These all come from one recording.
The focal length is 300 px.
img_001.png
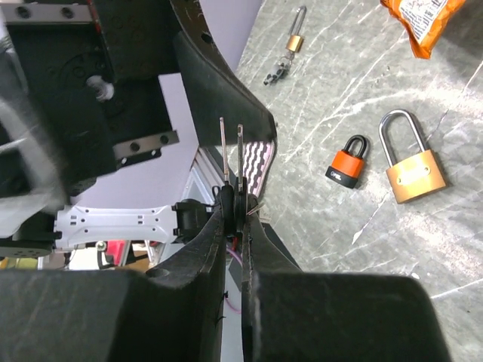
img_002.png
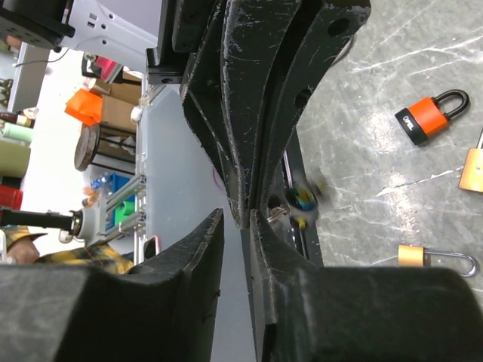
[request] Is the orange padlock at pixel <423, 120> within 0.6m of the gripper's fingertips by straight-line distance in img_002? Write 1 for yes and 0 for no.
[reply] 1
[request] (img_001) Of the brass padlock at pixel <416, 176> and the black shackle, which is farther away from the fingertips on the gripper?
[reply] the black shackle
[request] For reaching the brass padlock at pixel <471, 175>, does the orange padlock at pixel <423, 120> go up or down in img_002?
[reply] down
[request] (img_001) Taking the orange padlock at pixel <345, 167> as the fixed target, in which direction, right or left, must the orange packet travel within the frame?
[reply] left
